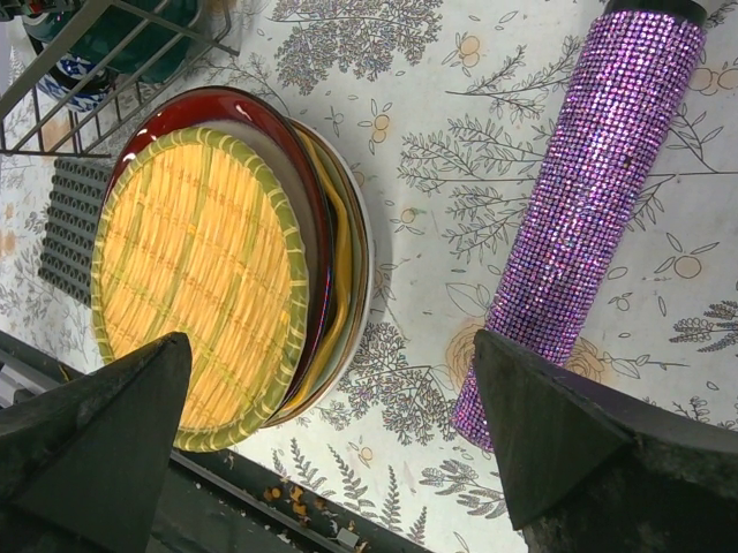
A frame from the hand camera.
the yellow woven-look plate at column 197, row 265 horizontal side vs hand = Left.
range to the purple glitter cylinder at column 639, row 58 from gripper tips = 15.2 centimetres.
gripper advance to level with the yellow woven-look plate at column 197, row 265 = 11.1 centimetres.
